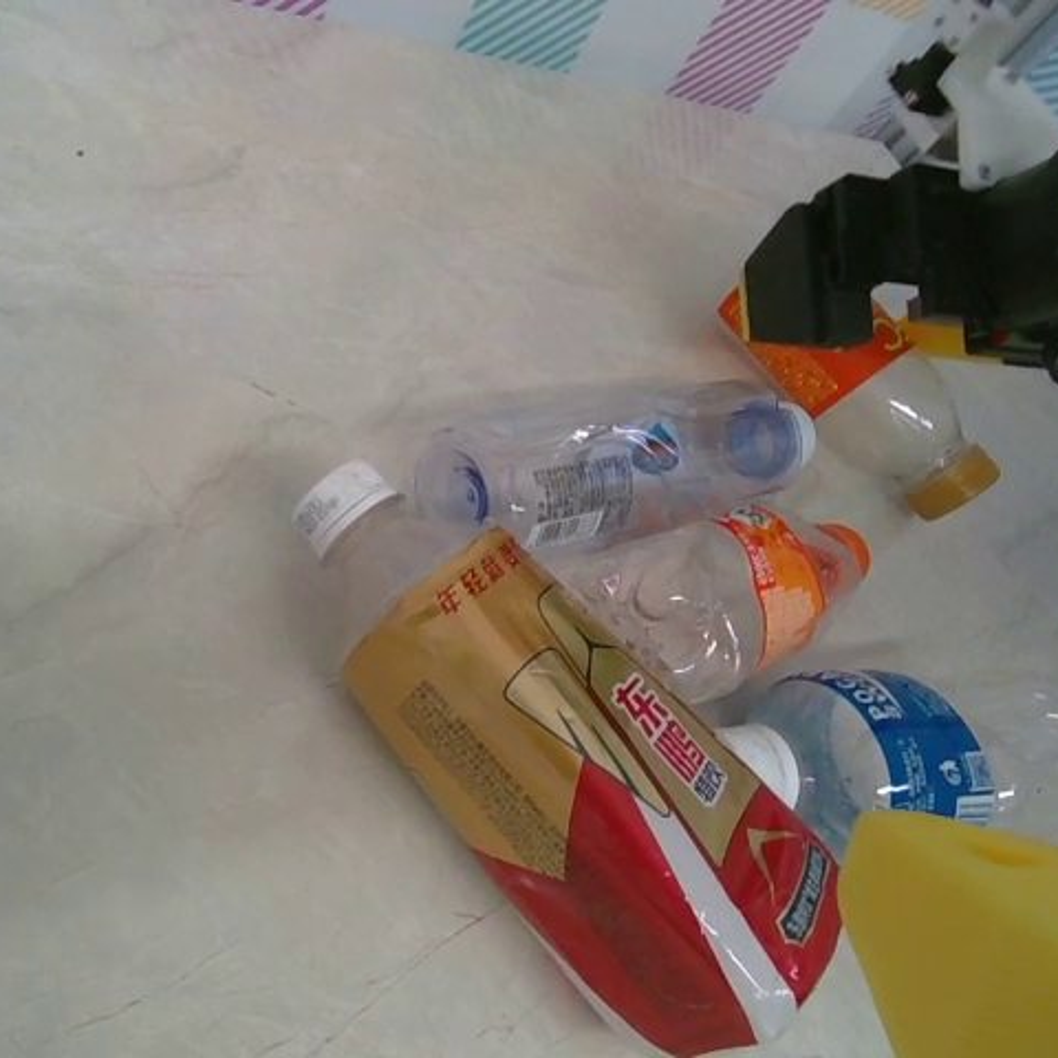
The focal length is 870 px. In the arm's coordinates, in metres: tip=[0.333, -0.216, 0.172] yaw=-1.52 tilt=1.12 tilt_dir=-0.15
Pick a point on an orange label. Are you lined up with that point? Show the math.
Orange label: at (790, 585)
Where the gripper would land if it went straight down: (158, 1019)
Error right in the picture ≈ 0.181 m
Error up in the picture ≈ 0.132 m
Picture right, in the arm's axes = (cos(yaw), sin(yaw)) = (cos(-1.52), sin(-1.52)) = (0.051, -0.999)
Picture up, in the arm's axes = (-sin(yaw), cos(yaw)) = (0.999, 0.051)
Move = error right · picture right + error up · picture up = 0.181 · (0.051, -0.999) + 0.132 · (0.999, 0.051) = (0.141, -0.174) m
Target = tip + move = (0.333, -0.216) + (0.141, -0.174) = (0.474, -0.390) m
Length of the move = √(0.141² + (-0.174)²) = 0.224 m
Lined up (within 0.02 m)? 0.224 ≥ 0.02, so no
